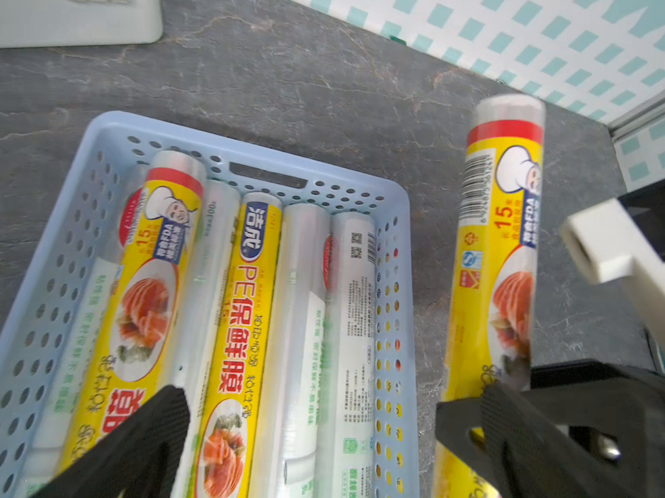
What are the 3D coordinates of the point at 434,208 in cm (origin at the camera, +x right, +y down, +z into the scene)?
(13.3, -5.0, 39.8)

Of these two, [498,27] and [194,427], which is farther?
[498,27]

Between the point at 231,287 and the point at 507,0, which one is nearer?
the point at 231,287

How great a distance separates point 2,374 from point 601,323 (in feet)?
2.034

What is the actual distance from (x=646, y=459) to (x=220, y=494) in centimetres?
22.5

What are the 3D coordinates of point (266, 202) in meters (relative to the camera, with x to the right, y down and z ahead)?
(-0.061, -0.040, 0.279)

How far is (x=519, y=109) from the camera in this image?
163 mm

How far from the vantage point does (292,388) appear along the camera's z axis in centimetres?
24.0

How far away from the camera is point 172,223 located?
0.209 metres

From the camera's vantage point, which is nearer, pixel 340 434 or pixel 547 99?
pixel 340 434

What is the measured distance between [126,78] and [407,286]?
1.123 ft

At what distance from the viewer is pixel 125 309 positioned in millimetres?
186

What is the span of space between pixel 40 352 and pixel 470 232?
0.259 meters

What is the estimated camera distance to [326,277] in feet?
0.916

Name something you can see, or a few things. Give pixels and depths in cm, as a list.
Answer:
- basket (29, 307): 17.3 cm
- yellow roll (500, 250): 15.7 cm

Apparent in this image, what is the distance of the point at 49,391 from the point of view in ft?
0.642

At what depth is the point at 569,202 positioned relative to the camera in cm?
49.9

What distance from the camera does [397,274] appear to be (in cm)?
26.9
